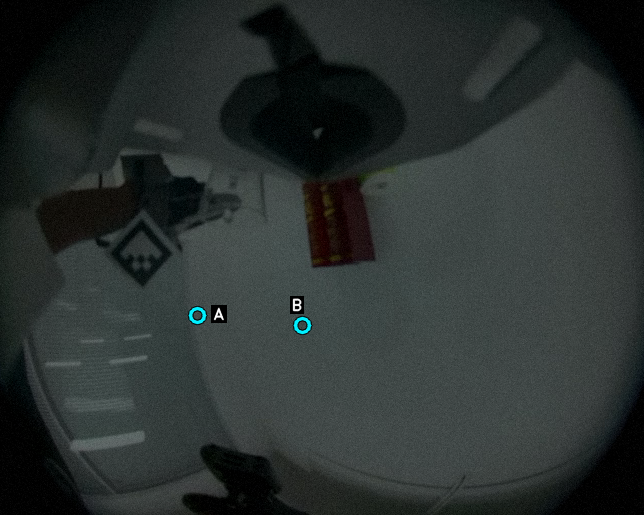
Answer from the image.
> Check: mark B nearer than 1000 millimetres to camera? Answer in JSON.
{"result": true}
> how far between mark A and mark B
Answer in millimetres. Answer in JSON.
{"result_mm": 699}
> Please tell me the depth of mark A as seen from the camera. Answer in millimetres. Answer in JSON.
{"result_mm": 736}
